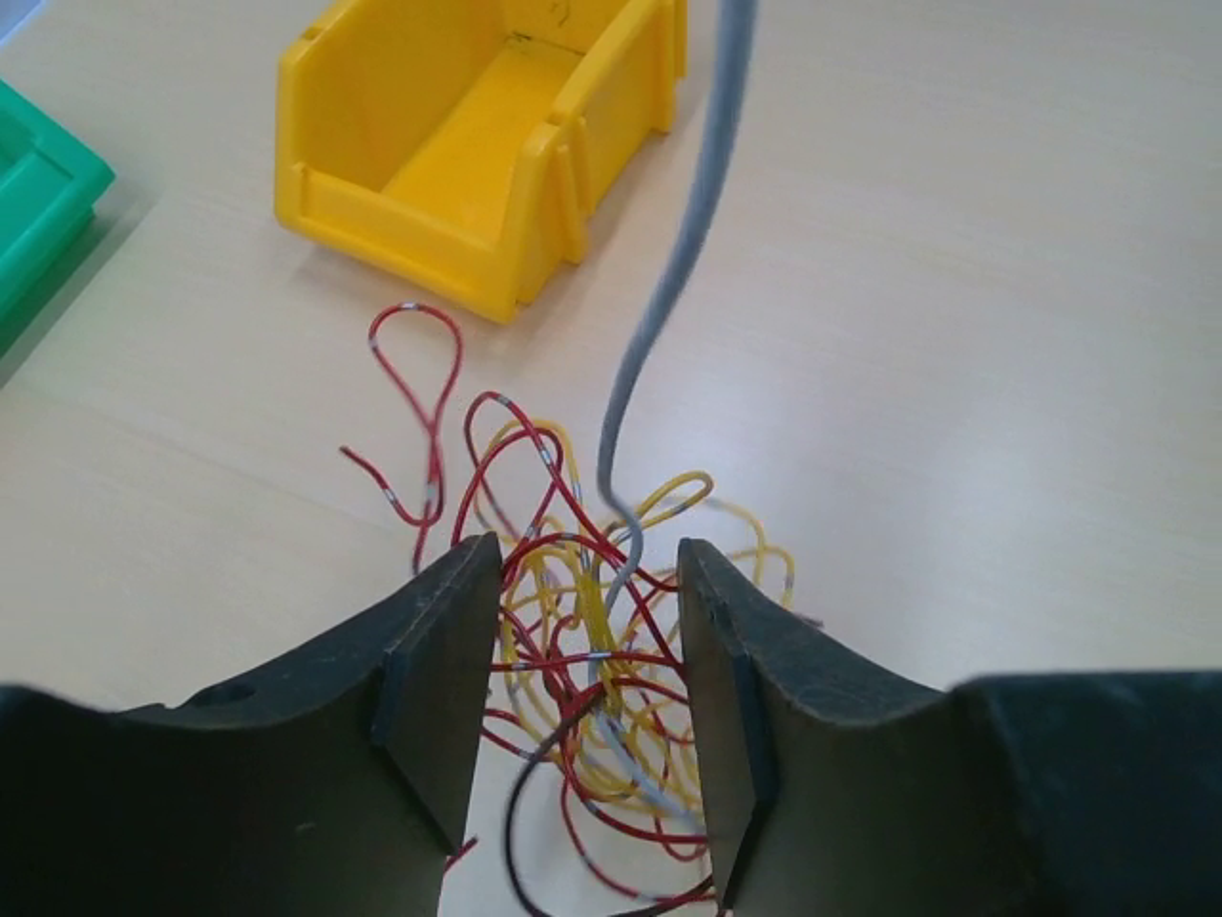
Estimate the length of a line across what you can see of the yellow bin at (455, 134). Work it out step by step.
Actual size ≈ 15.0 cm
Edge pixels: (277, 161), (627, 161)
Apparent size = 627 − 277 = 350 px
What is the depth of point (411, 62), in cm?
33.9
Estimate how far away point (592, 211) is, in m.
0.317
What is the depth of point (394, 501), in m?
0.293
